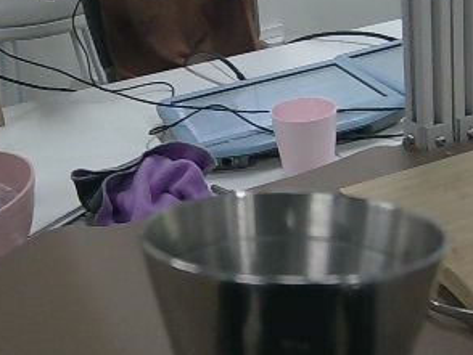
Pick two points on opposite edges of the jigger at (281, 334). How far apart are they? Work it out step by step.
Real span: about 4.9 cm
Opposite edges: (169, 334), (415, 334)
Span in pixels = 415 - 169 = 246 px
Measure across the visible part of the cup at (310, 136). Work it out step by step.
Real span: about 6.6 cm
Opposite edges: (275, 136), (335, 136)
Span in pixels = 335 - 275 = 60 px
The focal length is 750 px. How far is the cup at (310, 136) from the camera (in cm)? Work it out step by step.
Depth = focal length * real span / span in pixels = 750 * 6.6 / 60 = 82.5 cm
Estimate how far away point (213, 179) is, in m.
0.886
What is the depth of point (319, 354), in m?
0.137
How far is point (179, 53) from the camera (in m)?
1.627
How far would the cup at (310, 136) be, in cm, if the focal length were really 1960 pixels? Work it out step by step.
Depth = focal length * real span / span in pixels = 1960 * 6.6 / 60 = 215.6 cm
